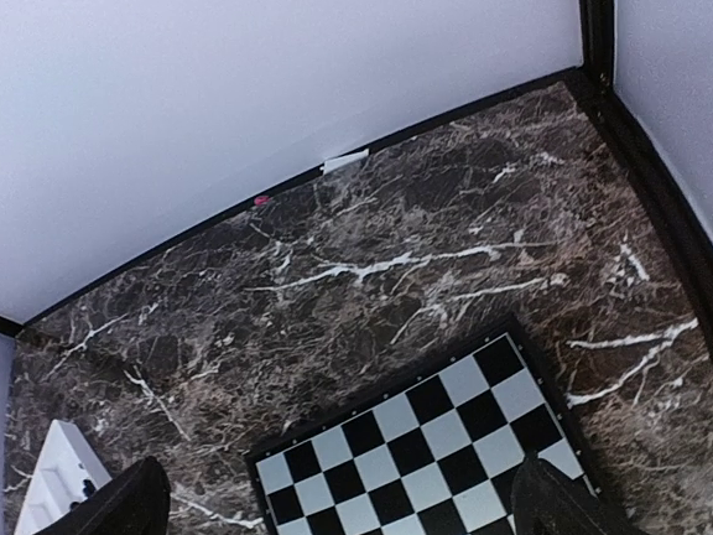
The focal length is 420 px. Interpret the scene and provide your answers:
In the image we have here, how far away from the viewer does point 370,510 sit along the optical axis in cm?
30.5

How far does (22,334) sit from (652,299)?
1.06 metres

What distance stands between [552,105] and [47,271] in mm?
811

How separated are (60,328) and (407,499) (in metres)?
0.68

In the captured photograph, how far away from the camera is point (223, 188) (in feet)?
1.75

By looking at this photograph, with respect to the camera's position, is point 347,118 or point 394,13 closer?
point 394,13

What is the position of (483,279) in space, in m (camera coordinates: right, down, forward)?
(0.113, 0.010, 0.367)

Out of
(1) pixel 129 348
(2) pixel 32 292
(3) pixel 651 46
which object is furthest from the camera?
(2) pixel 32 292

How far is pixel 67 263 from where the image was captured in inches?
23.80

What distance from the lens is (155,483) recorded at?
0.293 ft

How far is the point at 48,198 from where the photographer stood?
0.48 metres

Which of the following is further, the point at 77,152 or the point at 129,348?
the point at 129,348

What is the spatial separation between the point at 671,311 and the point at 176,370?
523 millimetres

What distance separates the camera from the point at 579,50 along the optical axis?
1.356 ft

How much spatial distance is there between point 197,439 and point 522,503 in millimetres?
414

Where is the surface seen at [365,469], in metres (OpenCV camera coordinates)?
(0.009, 0.166, 0.322)

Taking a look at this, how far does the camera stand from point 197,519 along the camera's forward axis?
14.88 inches

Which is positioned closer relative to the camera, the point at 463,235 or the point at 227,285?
the point at 463,235

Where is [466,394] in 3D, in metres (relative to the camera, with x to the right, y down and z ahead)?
(0.086, 0.099, 0.316)

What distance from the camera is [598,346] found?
301 mm

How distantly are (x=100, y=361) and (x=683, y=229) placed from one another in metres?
0.75

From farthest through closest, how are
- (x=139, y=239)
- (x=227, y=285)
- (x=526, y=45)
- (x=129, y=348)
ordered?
1. (x=139, y=239)
2. (x=129, y=348)
3. (x=227, y=285)
4. (x=526, y=45)

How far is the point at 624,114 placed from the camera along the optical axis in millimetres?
397
